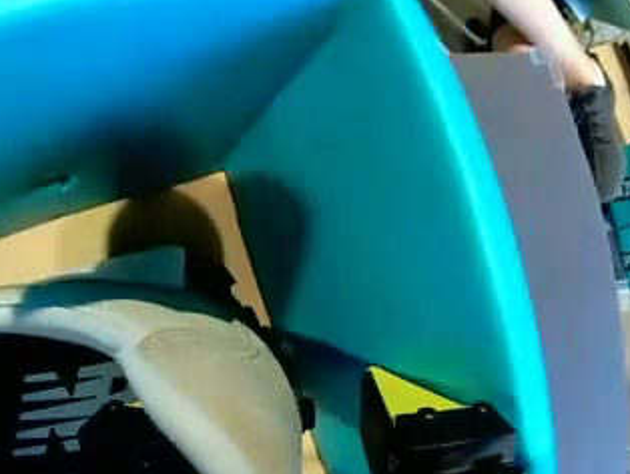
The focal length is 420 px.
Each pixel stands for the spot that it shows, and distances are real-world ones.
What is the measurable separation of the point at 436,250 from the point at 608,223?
1283 millimetres

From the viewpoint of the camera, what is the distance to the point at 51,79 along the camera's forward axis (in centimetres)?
6.1

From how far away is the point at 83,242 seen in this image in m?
0.157

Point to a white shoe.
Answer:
(35, 364)

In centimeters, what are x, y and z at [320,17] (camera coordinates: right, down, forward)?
(0.1, -4.3, 7.5)

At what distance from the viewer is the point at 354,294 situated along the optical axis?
11.2 centimetres

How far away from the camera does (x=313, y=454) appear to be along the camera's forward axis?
188mm

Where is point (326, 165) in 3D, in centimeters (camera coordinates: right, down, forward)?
(0.3, -1.8, 10.3)

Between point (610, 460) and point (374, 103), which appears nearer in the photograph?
point (374, 103)

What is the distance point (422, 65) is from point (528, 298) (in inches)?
1.80

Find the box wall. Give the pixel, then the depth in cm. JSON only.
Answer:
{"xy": [394, 183], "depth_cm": 8.3}

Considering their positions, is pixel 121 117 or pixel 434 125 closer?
pixel 434 125

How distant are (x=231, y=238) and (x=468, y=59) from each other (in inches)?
8.81

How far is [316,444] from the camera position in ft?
0.614

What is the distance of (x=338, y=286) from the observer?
0.120m

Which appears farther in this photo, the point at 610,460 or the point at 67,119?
the point at 610,460

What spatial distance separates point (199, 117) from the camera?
0.110 metres

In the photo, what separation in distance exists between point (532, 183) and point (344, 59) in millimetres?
261

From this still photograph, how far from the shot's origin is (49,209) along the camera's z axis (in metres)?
0.137
